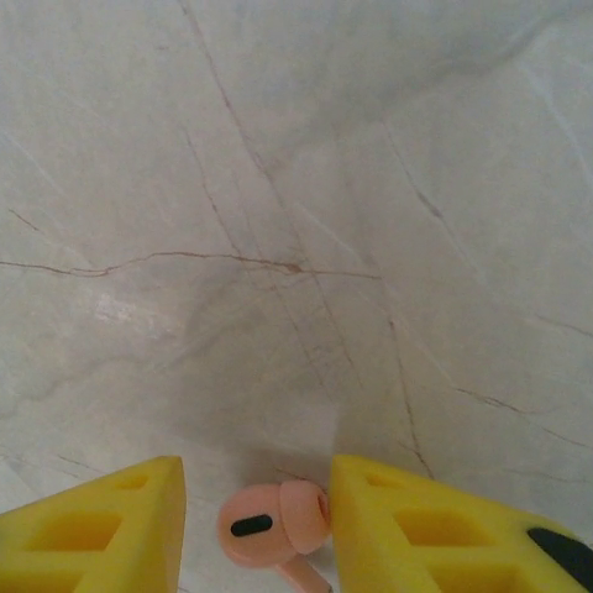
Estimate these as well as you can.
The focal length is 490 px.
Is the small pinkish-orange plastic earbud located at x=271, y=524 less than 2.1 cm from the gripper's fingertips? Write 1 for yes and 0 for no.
1
